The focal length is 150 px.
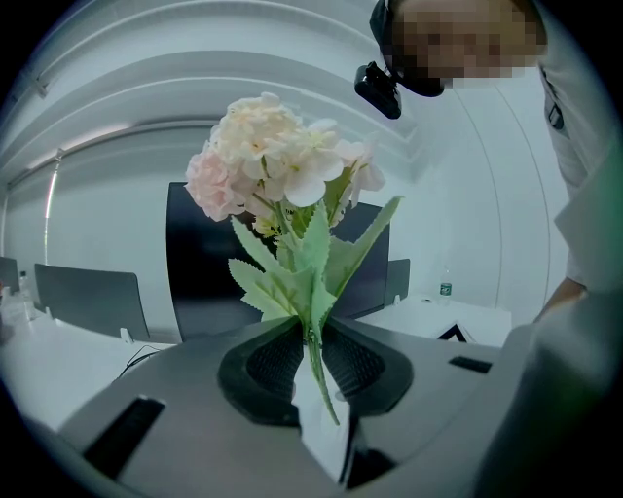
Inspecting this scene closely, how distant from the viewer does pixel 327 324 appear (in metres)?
0.088

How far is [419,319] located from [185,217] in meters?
0.587

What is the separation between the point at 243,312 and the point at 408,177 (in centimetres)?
101.0

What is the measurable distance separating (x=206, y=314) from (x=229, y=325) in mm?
49

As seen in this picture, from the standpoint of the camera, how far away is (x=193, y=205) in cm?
19.8

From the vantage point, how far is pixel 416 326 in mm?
309

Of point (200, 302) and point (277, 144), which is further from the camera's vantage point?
point (200, 302)

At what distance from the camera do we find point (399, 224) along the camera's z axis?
68.9 centimetres

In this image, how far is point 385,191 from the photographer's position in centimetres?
65.4

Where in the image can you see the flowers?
[282, 165]

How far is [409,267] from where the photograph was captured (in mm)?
633

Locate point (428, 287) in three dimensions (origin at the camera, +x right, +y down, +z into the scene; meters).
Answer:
(0.545, 0.184, 0.570)

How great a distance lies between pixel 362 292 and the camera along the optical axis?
375 millimetres

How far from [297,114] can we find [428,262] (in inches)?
42.59

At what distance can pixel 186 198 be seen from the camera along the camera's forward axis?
0.191m

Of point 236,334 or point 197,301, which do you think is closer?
point 236,334

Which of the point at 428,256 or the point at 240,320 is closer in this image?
the point at 240,320

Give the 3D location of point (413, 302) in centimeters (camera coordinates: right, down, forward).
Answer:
(35.7, 19.1, 44.3)
